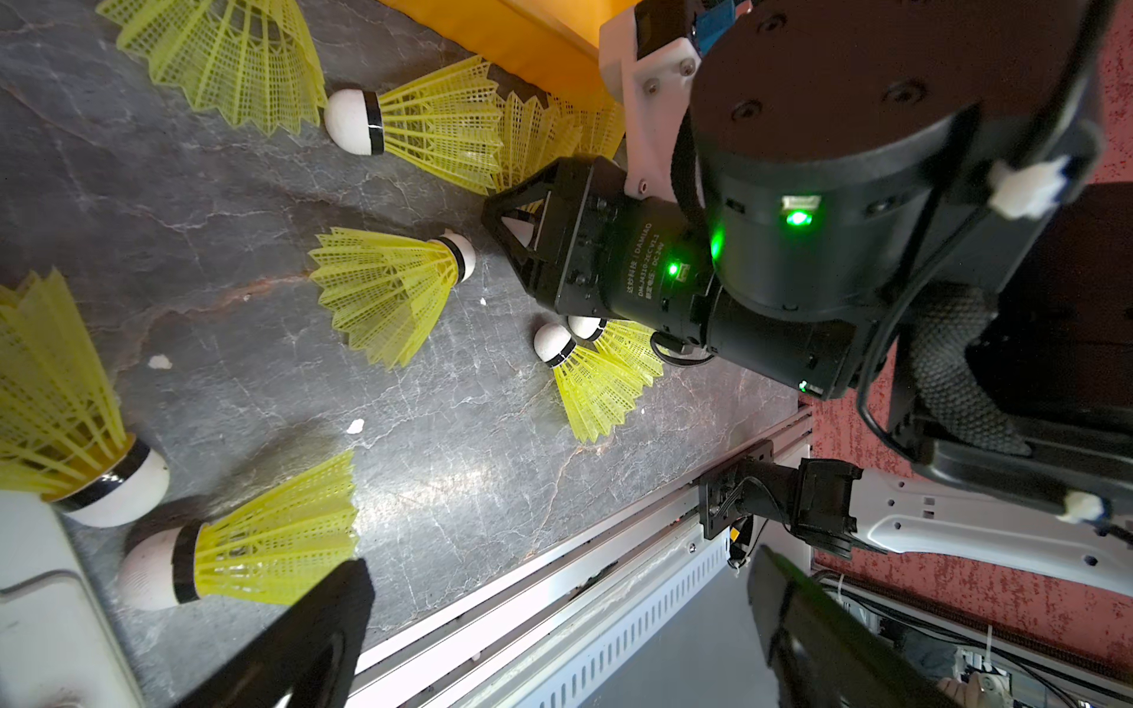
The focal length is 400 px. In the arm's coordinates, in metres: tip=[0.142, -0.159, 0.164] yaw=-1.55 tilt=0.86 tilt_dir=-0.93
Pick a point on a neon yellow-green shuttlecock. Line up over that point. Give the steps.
Neon yellow-green shuttlecock: at (407, 291)
Spot straight below the gripper: (356, 452)
Gap right in the picture ≈ 0.007 m
Gap up in the picture ≈ 0.075 m
Picture right, in the arm's axes = (cos(yaw), sin(yaw)) = (cos(-1.55), sin(-1.55)) = (0.021, -1.000)
Picture up, in the arm's axes = (-sin(yaw), cos(yaw)) = (1.000, 0.021)
Move = gap right * picture right + gap up * picture up = 0.007 * (0.021, -1.000) + 0.075 * (1.000, 0.021) = (0.075, -0.005) m
New position = tip + move = (0.142, -0.159) + (0.075, -0.005) = (0.217, -0.164) m
Distance to move = sqrt(0.075^2 + (-0.005)^2) = 0.075 m
Lined up already (within 0.02 m)? 0.075 >= 0.02, so no
